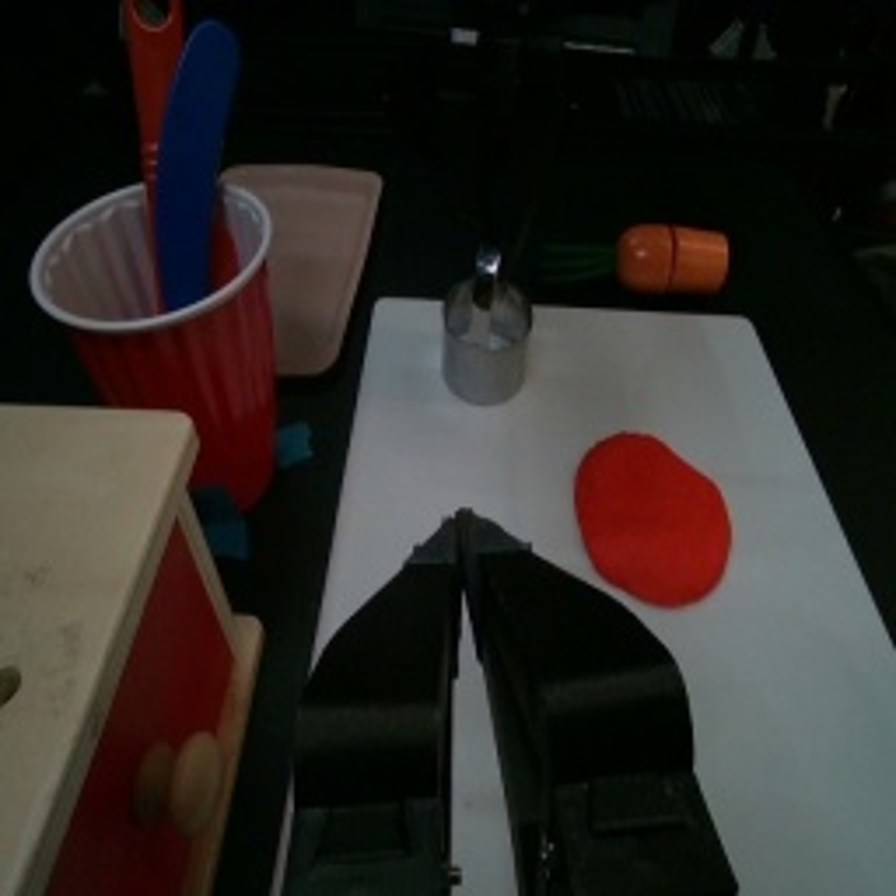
Tell me how long the small orange toy is, end to end. Answer: around 7.7 centimeters
Camera distance of the red toy knife near (148, 75)? Answer: The red toy knife near (148, 75) sits about 24.7 centimeters away.
Looking at this photo, what's the depth of the blue toy knife near (197, 159)? Answer: Maybe 24.5 centimeters.
